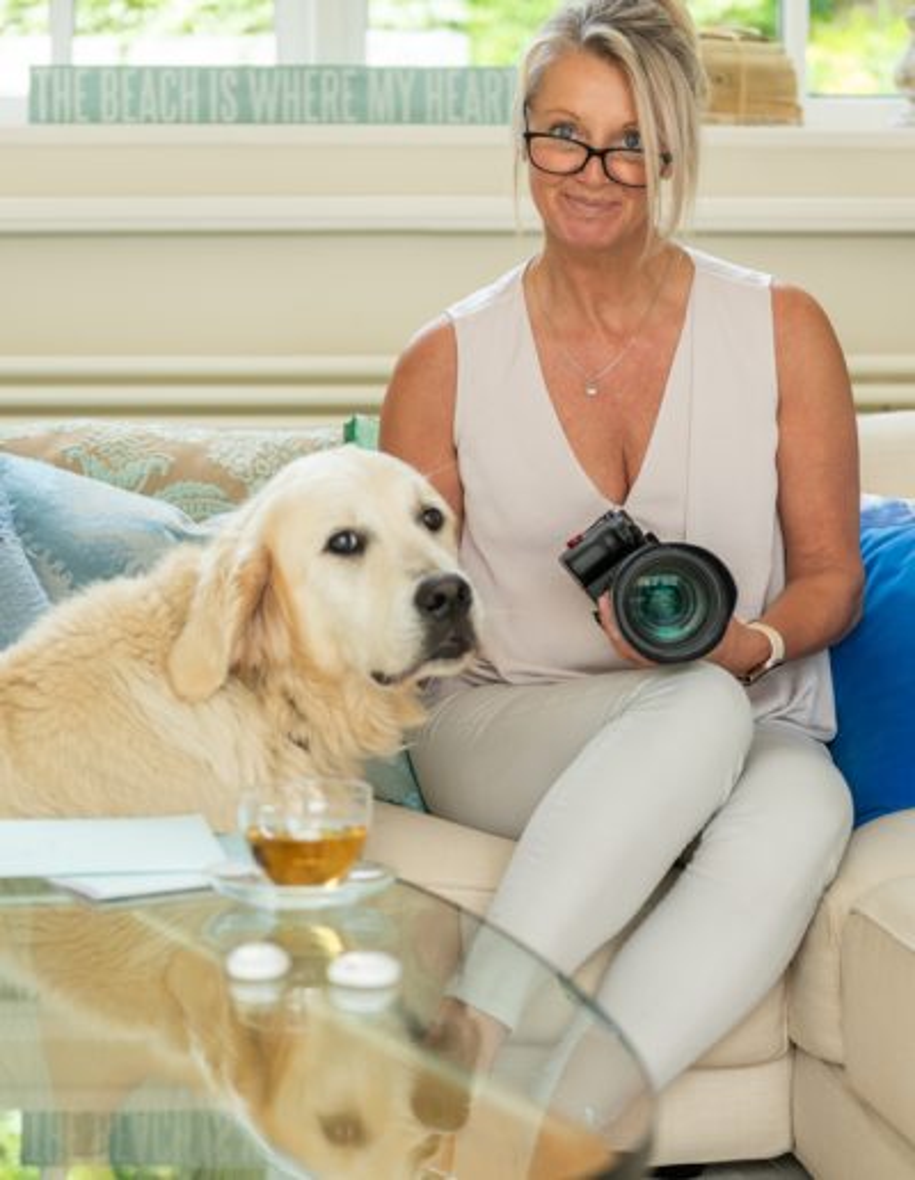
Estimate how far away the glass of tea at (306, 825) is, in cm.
161.9
